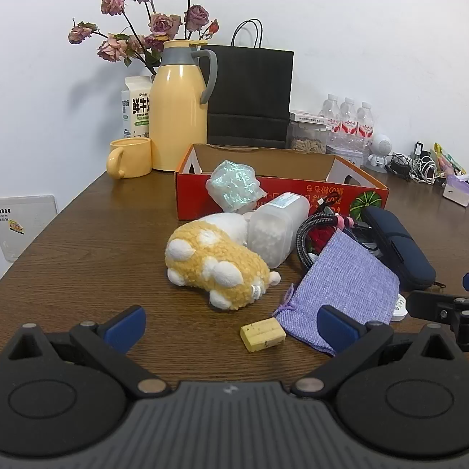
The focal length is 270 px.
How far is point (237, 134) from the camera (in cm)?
69.4
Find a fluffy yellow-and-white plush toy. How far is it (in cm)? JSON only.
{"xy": [214, 265], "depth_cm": 22.0}
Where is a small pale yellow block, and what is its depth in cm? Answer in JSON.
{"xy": [263, 333], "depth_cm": 20.3}
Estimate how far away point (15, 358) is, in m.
0.062
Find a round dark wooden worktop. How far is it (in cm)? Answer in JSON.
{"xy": [89, 253], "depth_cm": 30.1}
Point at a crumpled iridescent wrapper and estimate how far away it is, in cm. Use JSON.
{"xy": [233, 188], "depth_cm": 30.0}
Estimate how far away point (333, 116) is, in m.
0.749
